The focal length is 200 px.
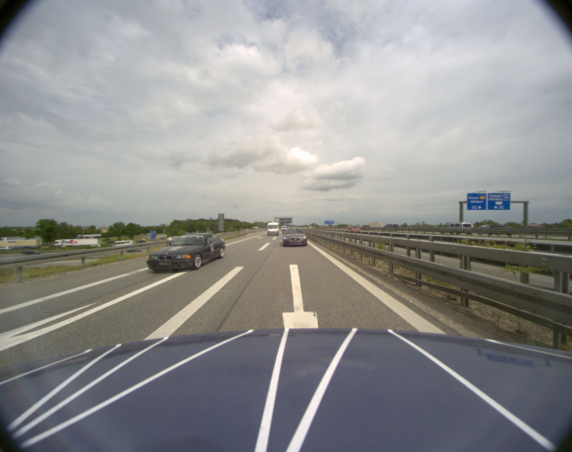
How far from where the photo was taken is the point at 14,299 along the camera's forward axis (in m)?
5.16

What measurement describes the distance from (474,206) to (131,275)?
6338 cm

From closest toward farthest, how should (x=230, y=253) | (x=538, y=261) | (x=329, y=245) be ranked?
(x=538, y=261)
(x=230, y=253)
(x=329, y=245)

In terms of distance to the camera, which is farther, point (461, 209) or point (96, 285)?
point (461, 209)

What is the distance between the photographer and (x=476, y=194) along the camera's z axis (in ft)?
153

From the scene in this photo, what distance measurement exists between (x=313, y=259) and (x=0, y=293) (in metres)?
10.6

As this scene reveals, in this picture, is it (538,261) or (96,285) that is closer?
(538,261)

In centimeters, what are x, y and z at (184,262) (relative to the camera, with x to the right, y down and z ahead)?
(-361, 122, 708)

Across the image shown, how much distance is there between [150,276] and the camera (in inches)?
285

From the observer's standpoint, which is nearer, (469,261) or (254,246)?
(469,261)

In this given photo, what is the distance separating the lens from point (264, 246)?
17.3 m

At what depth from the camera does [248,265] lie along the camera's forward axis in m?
9.00

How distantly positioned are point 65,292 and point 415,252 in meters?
9.50

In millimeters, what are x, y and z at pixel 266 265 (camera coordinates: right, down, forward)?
(-884, 1613, 8815)

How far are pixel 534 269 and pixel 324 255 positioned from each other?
7648 millimetres

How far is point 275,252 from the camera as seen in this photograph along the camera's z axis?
12.7 m

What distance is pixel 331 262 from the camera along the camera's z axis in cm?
931

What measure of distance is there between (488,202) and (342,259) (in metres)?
57.6

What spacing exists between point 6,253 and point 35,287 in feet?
381

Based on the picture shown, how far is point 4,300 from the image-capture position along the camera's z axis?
5.13 m

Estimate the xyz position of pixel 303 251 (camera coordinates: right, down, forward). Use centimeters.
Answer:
(111, 153, 1318)

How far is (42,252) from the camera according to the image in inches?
2955

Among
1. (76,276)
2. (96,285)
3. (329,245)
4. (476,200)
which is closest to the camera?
(96,285)
